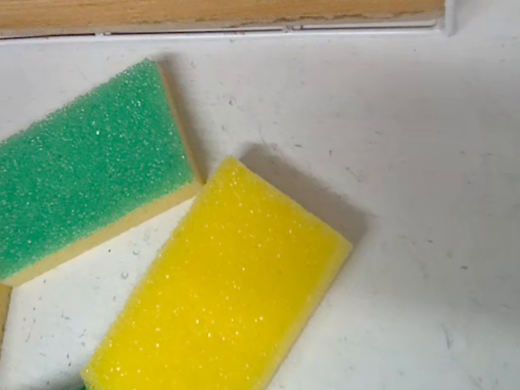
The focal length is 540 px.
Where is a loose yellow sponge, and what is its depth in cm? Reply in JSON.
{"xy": [219, 316], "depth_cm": 23.0}
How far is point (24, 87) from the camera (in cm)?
33.0
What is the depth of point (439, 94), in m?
0.25
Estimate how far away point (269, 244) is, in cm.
23.2
